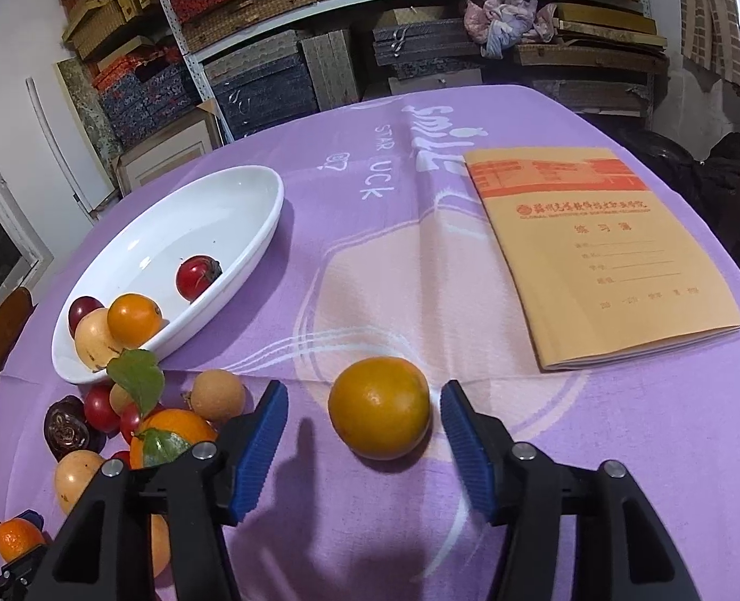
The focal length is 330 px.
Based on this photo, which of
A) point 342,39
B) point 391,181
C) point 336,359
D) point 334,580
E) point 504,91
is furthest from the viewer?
point 342,39

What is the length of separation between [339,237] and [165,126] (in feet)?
4.524

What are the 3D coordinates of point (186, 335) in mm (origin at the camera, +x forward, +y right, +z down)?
(163, -103, 19)

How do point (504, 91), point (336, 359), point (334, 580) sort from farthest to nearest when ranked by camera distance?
1. point (504, 91)
2. point (336, 359)
3. point (334, 580)

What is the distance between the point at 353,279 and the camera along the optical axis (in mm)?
191

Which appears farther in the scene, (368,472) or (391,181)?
(391,181)

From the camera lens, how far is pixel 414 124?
0.340 meters

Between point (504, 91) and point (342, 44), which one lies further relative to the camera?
point (342, 44)

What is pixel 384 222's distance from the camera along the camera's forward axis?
0.225m

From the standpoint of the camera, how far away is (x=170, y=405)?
0.157 m

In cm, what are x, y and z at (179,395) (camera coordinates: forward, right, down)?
(16.1, -11.0, 5.5)

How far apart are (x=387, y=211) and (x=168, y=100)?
4.843 ft

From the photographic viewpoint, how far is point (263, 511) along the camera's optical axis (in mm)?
111

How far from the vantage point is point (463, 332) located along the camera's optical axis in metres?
0.149

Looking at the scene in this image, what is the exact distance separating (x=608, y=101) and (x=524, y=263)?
130.8 centimetres

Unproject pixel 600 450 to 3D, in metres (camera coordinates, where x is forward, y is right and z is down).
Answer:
(0.095, 0.092, 0.058)

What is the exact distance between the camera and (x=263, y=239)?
0.613ft

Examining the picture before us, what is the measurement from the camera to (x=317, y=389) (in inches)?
5.79

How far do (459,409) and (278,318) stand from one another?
4.87 inches

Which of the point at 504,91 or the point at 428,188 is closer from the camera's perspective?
the point at 428,188

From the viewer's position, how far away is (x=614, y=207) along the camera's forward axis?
176 millimetres

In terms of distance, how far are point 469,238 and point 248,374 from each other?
0.150m

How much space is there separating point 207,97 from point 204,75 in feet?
0.337
